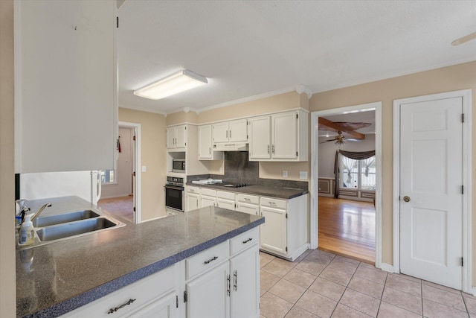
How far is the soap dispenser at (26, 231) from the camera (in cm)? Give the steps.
Edges: (26, 214), (26, 245)
Actual span ~ 18.4 cm
Span in the image = 245 - 214 = 31 px
Focal length ~ 210 px
Depth = focal length * actual span / span in the image = 210 * 18.4 / 31 = 124.6 cm
